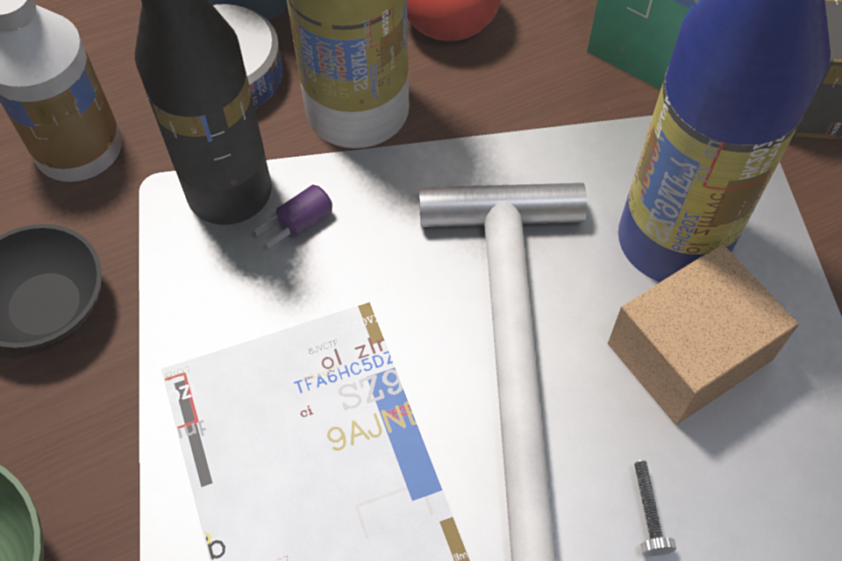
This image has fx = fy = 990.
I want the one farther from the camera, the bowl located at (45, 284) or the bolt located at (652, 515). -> the bowl
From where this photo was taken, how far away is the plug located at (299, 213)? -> 653 mm
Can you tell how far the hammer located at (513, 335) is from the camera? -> 600 mm
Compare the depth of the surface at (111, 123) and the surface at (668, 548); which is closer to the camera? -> the surface at (668, 548)
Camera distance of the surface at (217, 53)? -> 548 mm
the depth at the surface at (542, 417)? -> 601 mm
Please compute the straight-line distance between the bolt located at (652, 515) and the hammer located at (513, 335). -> 132 mm
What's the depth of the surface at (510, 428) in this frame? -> 574 mm
